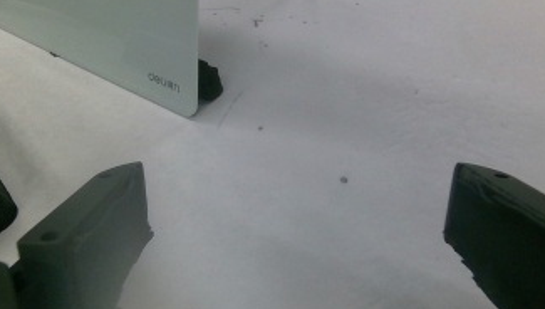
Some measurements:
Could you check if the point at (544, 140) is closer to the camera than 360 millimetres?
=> yes
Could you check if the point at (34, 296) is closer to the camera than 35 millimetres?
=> no
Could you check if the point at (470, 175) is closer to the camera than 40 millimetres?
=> no
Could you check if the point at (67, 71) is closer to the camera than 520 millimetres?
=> yes
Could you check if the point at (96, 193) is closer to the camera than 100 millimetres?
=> yes
